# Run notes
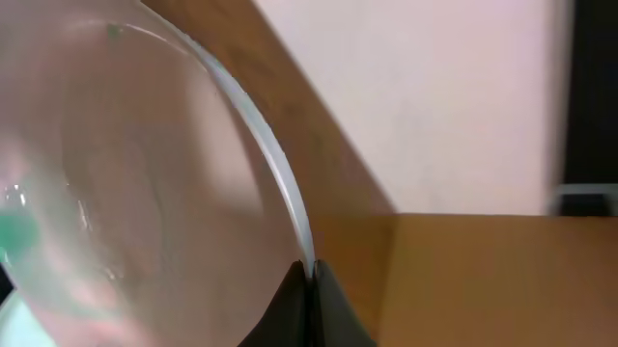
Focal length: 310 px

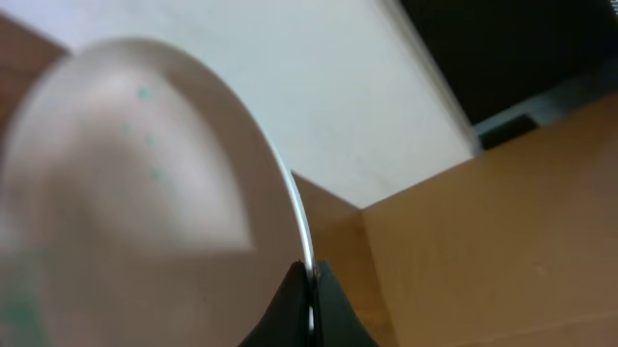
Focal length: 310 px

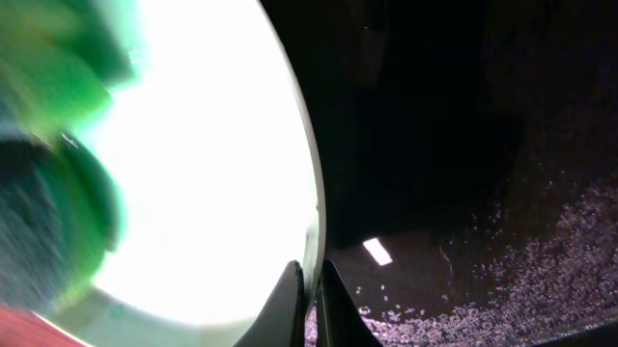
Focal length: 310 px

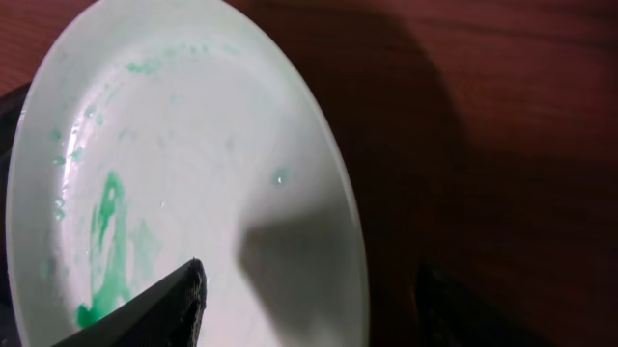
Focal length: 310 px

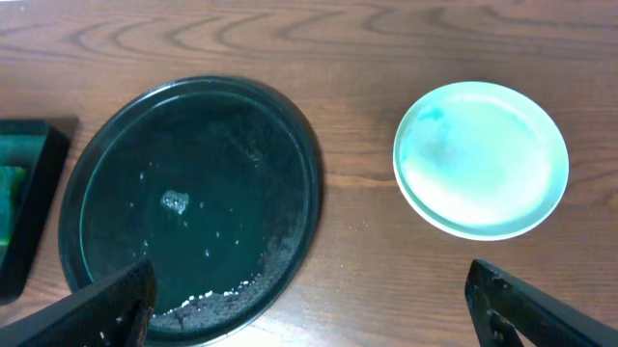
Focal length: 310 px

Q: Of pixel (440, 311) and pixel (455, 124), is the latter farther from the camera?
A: yes
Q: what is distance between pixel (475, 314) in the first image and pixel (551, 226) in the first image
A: about 252 millimeters
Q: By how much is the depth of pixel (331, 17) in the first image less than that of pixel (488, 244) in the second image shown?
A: 236 millimeters
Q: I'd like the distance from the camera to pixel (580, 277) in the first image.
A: about 600 millimeters
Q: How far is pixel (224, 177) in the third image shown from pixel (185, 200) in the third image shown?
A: about 21 millimeters
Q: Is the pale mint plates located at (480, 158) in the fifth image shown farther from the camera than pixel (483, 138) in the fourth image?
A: yes
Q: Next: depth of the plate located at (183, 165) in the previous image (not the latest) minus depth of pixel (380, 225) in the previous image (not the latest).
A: about 29 millimeters
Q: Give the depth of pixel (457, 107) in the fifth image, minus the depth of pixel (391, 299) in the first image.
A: -370 millimeters
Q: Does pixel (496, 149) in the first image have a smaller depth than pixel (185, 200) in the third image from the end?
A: no
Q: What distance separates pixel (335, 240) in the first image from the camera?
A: about 634 millimeters
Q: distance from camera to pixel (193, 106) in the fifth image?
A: about 462 millimeters
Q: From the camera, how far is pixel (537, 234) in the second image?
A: about 637 millimeters
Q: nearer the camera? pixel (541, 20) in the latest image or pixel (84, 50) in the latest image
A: pixel (541, 20) in the latest image
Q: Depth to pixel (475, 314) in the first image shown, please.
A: about 659 millimeters
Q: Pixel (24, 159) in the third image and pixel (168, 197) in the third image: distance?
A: about 53 millimeters
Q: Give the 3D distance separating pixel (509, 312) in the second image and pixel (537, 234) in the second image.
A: about 170 millimeters
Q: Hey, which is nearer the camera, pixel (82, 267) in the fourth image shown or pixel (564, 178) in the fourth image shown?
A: pixel (564, 178) in the fourth image shown
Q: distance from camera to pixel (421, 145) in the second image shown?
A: about 716 millimeters
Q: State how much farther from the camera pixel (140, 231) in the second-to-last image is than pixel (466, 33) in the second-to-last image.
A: about 40 millimeters
